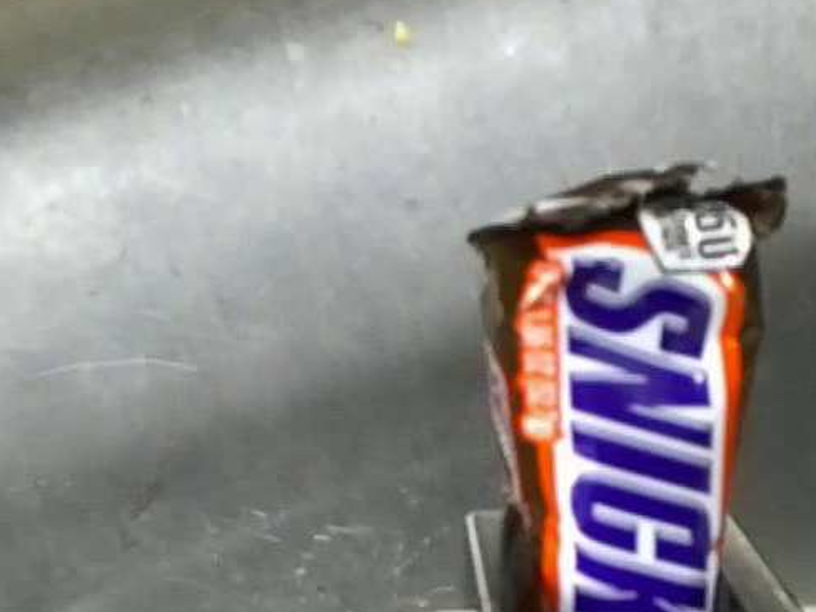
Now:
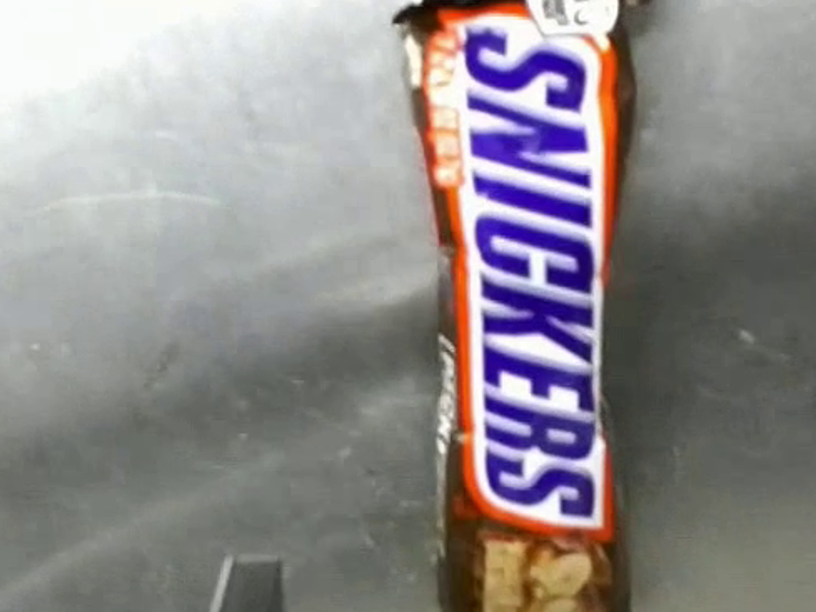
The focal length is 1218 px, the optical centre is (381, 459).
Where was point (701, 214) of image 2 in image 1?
hidden
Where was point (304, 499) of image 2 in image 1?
[265, 609]
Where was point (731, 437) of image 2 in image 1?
hidden
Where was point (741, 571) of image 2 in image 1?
out of view
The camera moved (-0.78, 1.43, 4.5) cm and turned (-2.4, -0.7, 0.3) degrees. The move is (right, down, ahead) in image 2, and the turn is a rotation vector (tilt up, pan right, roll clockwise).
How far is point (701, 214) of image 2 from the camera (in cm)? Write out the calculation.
Match in image 1: hidden, so can't triangulate
Estimated depth ≈ 19.6 cm
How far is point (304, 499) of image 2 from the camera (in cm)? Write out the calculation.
Match in image 1: (265, 609)
Lens distortion: small
Without the rotation = (265, 609) rotated by (2.4, 0.7, -0.3) degrees = (281, 558)
Disparity in y = 558 - 499 = 59 px
Pixels from centre = 558 - 459 = 99 px
Depth = (focal length · move down - pixels from centre · move ahead) / disparity = (1218 · 1.43 - 99 · 4.5) / 59 = (1741.74 - 445.5) / 59 = 1296.24 / 59 = 22.0 cm
